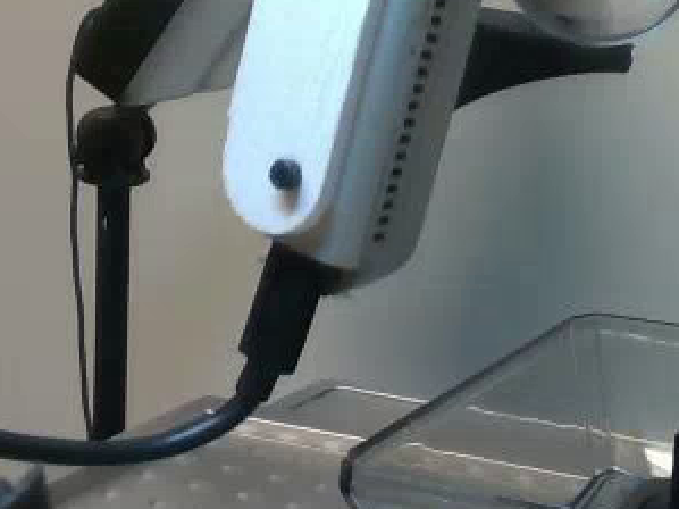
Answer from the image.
Report the depth value at the surface at x=596, y=114. Round it. Spell it out.
One hundred twenty-one centimetres.
Which has more distance from the camera: the surface at x=432, y=12 or the surface at x=23, y=221?
The surface at x=23, y=221.
Let me know the depth of the surface at x=512, y=462. Round it. Spell it out.
Thirty-seven centimetres.
Let me check the distance from the surface at x=512, y=462 to the surface at x=432, y=12. Round it. Spell it out.
Seventeen centimetres.
I'm trying to figure out if the surface at x=7, y=412 or the surface at x=587, y=362 is closer to the camera. Which?
The surface at x=587, y=362.
So how far away from us is the surface at x=196, y=330 in this picture? Round it. Spell it out.
One hundred forty-eight centimetres.
How far does the surface at x=23, y=221 sit from the surface at x=196, y=330? Round it. Spell it out.
Twenty-six centimetres.
How far is the surface at x=587, y=362 away from the surface at x=596, y=114? Round it. Spell it out.
Eighty-two centimetres.
